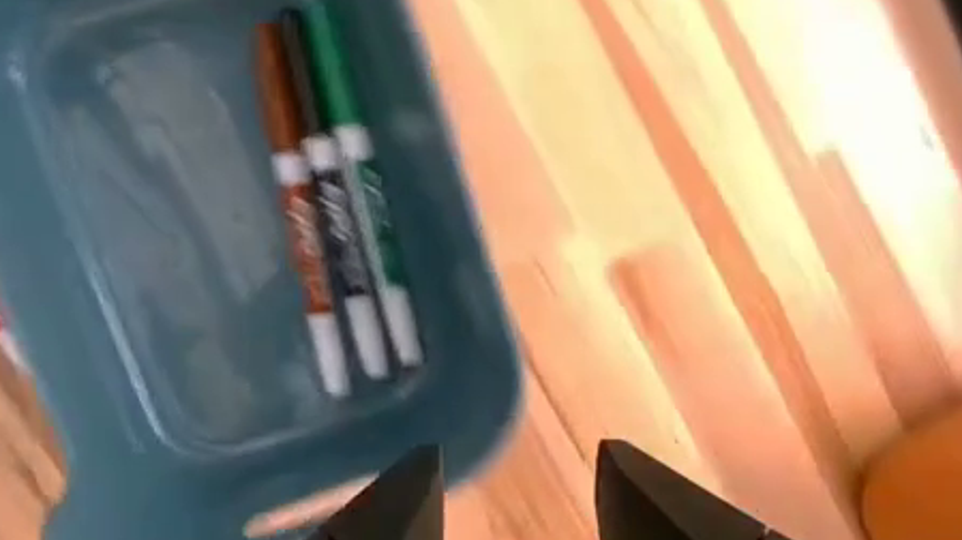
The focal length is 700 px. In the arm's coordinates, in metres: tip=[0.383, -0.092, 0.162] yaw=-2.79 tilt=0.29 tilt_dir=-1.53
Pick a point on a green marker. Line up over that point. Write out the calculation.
Green marker: pixel (331, 67)
Where the gripper would land: (453, 367)
Offset right in the image: about -0.044 m
Offset up in the image: about 0.108 m
Image right, in the arm's axes = (cos(yaw), sin(yaw)) = (cos(-2.79), sin(-2.79)) = (-0.939, -0.344)
Image up, in the arm's axes = (-sin(yaw), cos(yaw)) = (0.344, -0.939)
Move = offset right * image right + offset up * image up = -0.044 * (-0.939, -0.344) + 0.108 * (0.344, -0.939) = (0.078, -0.086) m
Target = tip + move = (0.383, -0.092) + (0.078, -0.086) = (0.461, -0.178) m
Length of the move = sqrt(0.078^2 + (-0.086)^2) = 0.116 m
Lined up before moving (within 0.02 m)? 0.116 >= 0.02, so no
